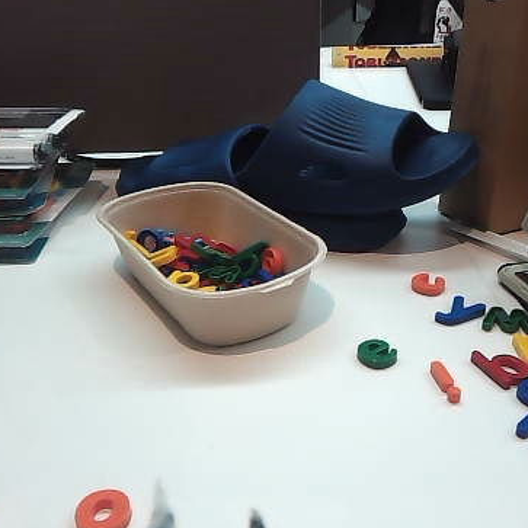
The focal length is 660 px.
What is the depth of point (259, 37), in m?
0.65
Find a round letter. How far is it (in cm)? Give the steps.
Position in the image: (105, 515)
Edges: (74, 515), (131, 515)
Span in the image = 131 - 74 = 57 px
Actual span ~ 2.6 cm
Depth = focal length * actual span / span in the image = 660 * 2.6 / 57 = 30.1 cm
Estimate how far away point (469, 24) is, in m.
0.52
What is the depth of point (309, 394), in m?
0.37
